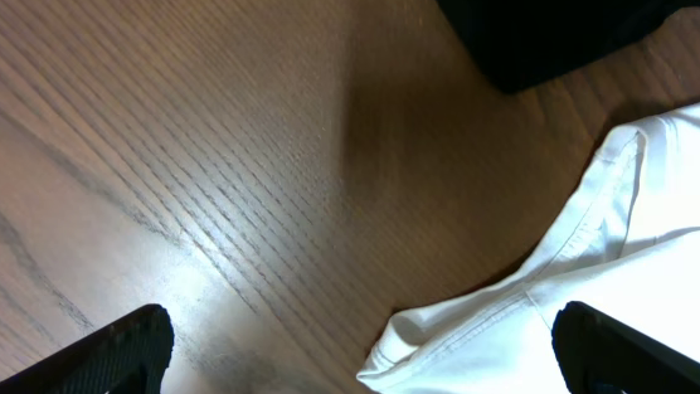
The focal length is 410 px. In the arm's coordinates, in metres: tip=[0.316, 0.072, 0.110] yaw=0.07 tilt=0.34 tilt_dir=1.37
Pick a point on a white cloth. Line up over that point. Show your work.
White cloth: pixel (651, 249)
Where the gripper would land: (340, 215)
Error right in the image ≈ 0.166 m
Error up in the image ≈ -0.018 m
Image right, in the arm's axes = (cos(yaw), sin(yaw)) = (cos(0.07), sin(0.07)) = (0.998, 0.070)
Image up, in the arm's axes = (-sin(yaw), cos(yaw)) = (-0.070, 0.998)
Move = error right × image right + error up × image up = 0.166 × (0.998, 0.070) + (-0.018) × (-0.070, 0.998) = (0.167, -0.006) m
Goal = tip + move = (0.316, 0.072) + (0.167, -0.006) = (0.483, 0.066) m
Length of the move = √(0.167² + (-0.006)²) = 0.167 m
Already lined up (within 0.02 m)? 0.167 ≥ 0.02, so no
